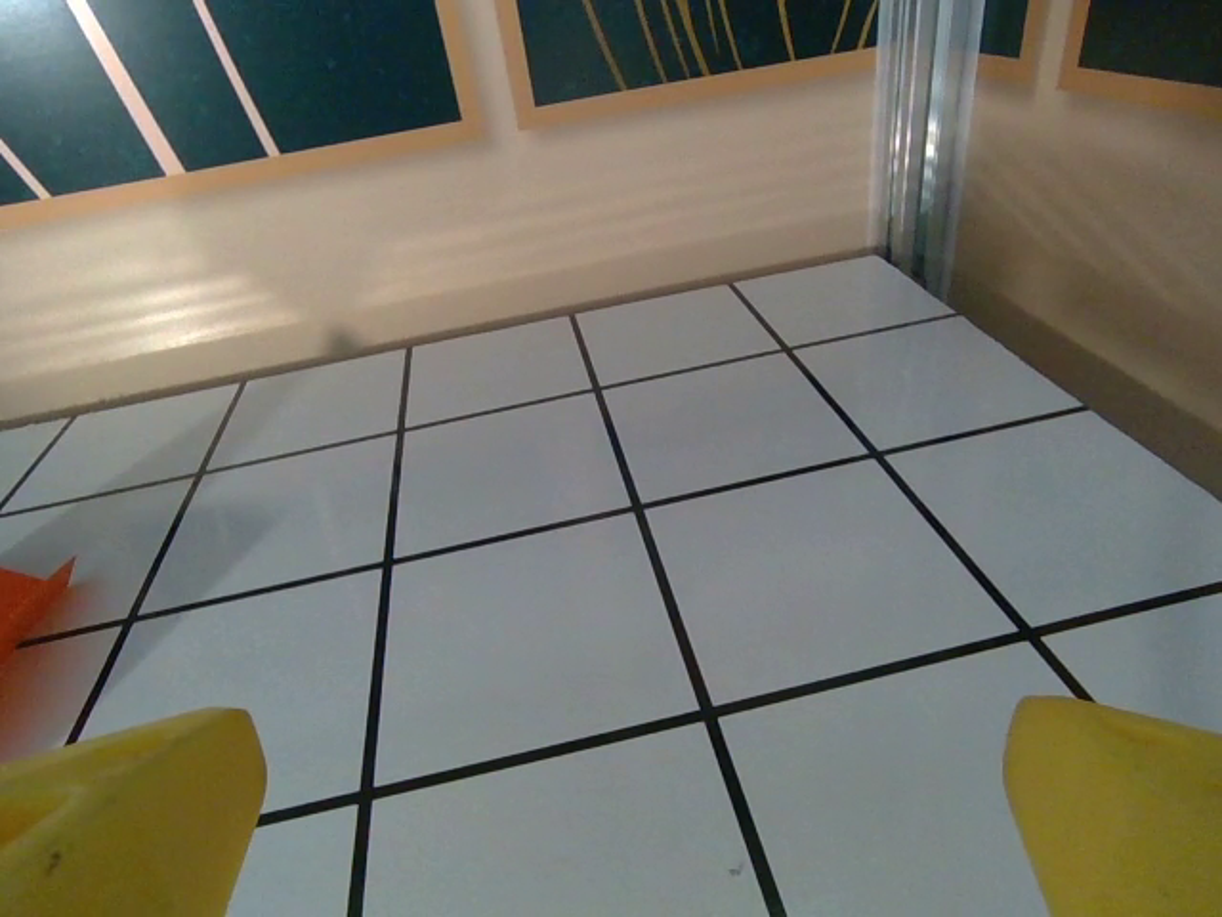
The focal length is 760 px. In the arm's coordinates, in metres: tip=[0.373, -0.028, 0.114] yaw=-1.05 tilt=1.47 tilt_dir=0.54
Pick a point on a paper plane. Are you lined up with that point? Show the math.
Paper plane: pixel (29, 598)
Going straight down, the gripper lands: below the image
Offset right in the image ≈ -0.243 m
Offset up in the image ≈ 0.157 m
Image right, in the arm's axes = (cos(yaw), sin(yaw)) = (cos(-1.05), sin(-1.05)) = (0.498, -0.867)
Image up, in the arm's axes = (-sin(yaw), cos(yaw)) = (0.867, 0.498)
Move = offset right · image right + offset up · image up = -0.243 · (0.498, -0.867) + 0.157 · (0.867, 0.498) = (0.015, 0.289) m
Goal = tip + move = (0.373, -0.028) + (0.015, 0.289) = (0.388, 0.261) m
Distance to move = √(0.015² + 0.289²) = 0.289 m
Lined up (within 0.02 m)? 0.289 ≥ 0.02, so no
